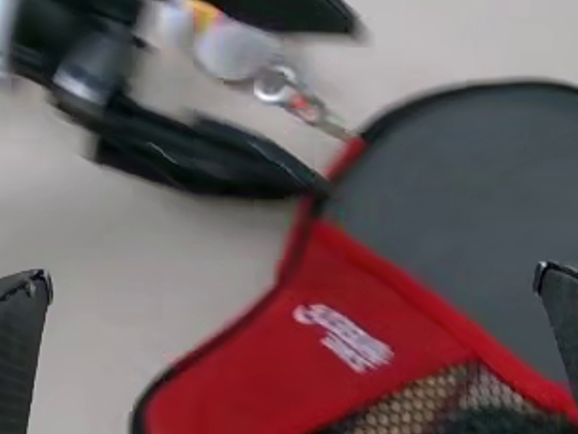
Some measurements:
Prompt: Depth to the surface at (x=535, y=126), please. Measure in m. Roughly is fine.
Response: 0.37 meters.

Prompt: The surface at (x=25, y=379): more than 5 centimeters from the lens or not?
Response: Yes.

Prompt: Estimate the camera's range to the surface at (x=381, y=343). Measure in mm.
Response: 280 millimeters.

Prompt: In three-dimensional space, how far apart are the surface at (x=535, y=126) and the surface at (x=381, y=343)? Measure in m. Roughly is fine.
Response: 0.15 meters.

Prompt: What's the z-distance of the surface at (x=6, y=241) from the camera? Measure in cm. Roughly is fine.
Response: 32 centimeters.

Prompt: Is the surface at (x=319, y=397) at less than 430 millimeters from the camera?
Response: Yes.

